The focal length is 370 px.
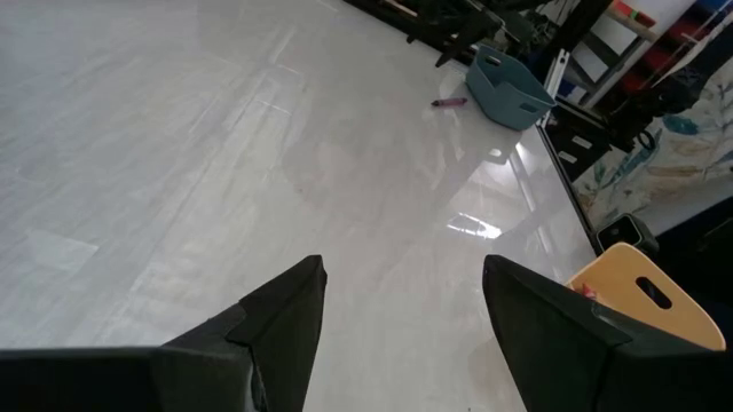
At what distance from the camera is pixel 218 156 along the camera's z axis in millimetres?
290

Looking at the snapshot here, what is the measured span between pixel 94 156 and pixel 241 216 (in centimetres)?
10.1

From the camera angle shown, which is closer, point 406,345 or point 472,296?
point 406,345

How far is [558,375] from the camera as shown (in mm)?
69

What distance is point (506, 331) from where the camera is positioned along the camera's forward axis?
3.54 inches

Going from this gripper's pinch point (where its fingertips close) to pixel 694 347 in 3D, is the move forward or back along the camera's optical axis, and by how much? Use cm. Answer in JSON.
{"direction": "back", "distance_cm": 5.3}

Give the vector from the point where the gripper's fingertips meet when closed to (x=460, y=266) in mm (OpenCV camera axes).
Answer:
(72, 32, 223)

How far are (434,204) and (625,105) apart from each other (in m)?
0.703

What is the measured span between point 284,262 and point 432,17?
0.366m

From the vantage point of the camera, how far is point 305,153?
338 mm

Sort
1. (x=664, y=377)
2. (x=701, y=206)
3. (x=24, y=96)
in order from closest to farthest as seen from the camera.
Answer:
(x=664, y=377) → (x=24, y=96) → (x=701, y=206)

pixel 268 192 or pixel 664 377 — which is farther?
pixel 268 192

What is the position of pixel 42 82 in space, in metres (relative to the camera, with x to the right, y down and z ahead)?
(-0.233, -0.090, 0.262)

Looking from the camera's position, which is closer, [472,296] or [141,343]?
[141,343]

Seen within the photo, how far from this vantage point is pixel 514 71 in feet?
2.252

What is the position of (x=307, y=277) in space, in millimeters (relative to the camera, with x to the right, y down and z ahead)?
(-15, 16, 88)

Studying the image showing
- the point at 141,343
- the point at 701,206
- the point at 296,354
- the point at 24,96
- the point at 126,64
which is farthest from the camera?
the point at 701,206

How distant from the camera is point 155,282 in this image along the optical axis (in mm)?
207

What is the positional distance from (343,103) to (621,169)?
108.92 inches

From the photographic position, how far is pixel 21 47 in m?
0.274

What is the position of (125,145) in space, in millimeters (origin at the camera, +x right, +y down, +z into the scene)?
(-171, -45, 258)

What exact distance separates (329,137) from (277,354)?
31.9 centimetres

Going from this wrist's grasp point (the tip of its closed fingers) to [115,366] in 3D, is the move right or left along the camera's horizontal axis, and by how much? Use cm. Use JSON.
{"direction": "left", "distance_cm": 3.5}

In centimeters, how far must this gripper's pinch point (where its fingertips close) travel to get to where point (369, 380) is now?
14.4

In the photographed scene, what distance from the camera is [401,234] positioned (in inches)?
12.79

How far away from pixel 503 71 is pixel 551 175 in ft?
0.814

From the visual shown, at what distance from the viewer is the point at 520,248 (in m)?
0.392
